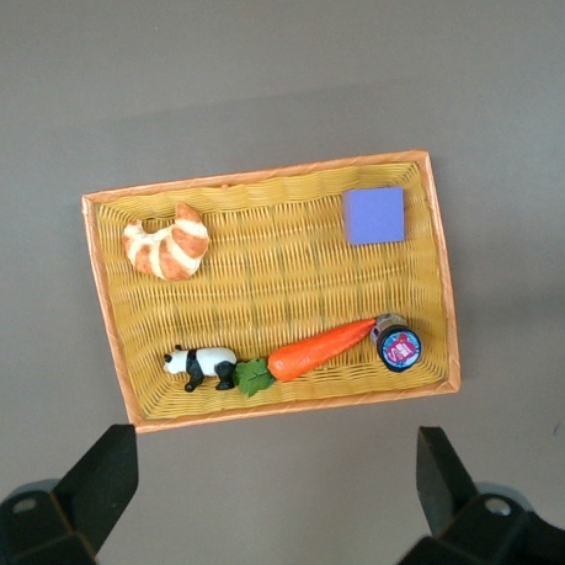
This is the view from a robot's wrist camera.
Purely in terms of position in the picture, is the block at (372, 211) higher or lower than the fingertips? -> higher
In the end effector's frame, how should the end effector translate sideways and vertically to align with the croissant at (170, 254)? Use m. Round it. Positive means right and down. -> [-0.15, -0.05]
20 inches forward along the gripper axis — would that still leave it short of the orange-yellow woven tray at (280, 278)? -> no
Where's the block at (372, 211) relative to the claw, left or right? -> right
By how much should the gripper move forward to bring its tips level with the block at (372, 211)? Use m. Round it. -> 0.38
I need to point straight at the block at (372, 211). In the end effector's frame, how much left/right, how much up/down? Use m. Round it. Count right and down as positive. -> [0.08, -0.10]
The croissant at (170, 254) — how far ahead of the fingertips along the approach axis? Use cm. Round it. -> 39
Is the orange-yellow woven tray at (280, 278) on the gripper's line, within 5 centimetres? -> yes
